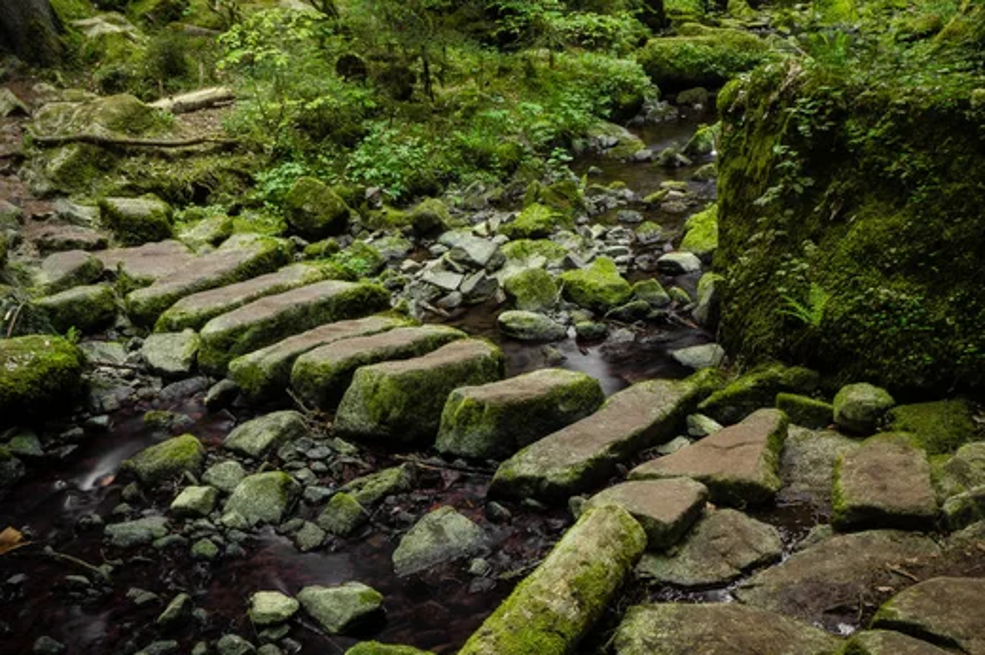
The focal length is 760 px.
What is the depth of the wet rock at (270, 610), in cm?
457.0
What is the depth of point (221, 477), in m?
5.89
